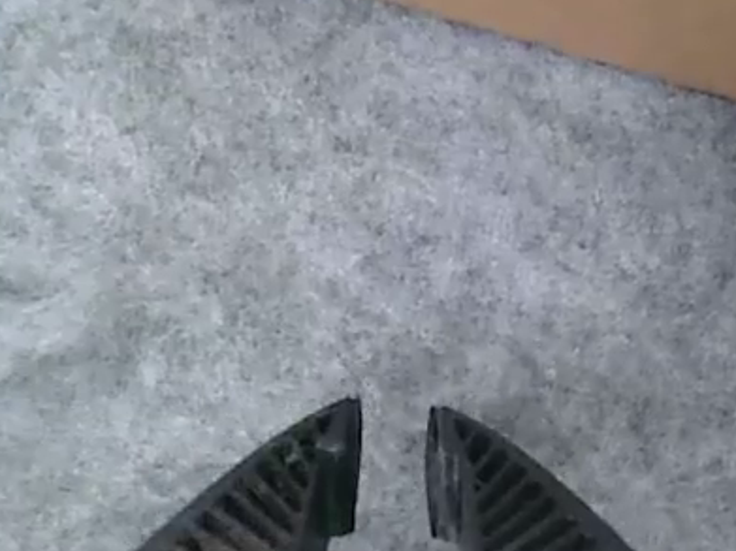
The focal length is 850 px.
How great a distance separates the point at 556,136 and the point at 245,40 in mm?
59

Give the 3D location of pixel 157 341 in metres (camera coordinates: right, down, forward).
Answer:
(-0.035, 0.011, 0.148)

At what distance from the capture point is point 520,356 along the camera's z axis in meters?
0.148

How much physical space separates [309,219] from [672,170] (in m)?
0.068

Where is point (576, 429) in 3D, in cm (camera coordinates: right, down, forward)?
(3.6, 2.7, 14.5)

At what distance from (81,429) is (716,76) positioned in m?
0.126

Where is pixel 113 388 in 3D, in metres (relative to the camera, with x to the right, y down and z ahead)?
(-0.042, 0.019, 0.147)

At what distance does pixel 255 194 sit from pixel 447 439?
59 mm

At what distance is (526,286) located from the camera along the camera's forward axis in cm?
15.0

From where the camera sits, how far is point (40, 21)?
0.523 feet

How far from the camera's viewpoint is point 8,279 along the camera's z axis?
14.9cm

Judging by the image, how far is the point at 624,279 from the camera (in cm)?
15.0

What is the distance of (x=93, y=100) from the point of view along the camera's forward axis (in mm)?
157

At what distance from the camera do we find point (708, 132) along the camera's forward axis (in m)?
0.156

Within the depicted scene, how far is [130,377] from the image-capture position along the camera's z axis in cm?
14.7

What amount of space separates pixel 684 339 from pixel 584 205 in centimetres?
3.0

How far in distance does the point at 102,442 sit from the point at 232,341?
0.026 metres

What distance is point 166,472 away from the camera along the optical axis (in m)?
0.143

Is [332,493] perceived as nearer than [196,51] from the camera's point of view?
Yes

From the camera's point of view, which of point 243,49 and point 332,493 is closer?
point 332,493
